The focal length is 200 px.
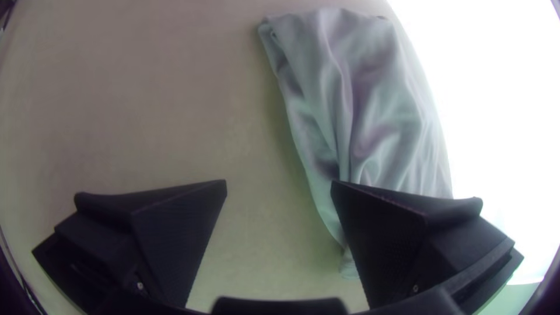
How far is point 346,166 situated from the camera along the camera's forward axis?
144 mm

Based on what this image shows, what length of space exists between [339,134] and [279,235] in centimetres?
9.6

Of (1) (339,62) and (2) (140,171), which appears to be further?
(1) (339,62)

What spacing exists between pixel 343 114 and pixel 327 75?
3.2cm

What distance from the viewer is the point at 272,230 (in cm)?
15.0

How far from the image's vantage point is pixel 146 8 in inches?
5.09

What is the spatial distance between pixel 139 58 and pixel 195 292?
0.643 ft

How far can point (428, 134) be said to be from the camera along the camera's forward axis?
0.171 m

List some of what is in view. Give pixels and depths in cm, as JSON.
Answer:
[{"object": "shirt", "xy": [367, 105], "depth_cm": 15.1}]

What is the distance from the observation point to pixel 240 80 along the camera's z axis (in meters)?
0.160

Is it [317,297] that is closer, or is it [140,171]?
[140,171]

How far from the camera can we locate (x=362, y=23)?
172 mm

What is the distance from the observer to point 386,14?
311 millimetres

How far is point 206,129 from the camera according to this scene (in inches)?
5.60

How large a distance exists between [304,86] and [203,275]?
0.559ft

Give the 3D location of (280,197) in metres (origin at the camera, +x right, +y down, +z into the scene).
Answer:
(0.000, 0.052, 0.158)

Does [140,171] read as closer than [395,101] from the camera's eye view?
Yes

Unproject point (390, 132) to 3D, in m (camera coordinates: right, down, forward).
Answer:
(0.093, -0.001, 0.152)
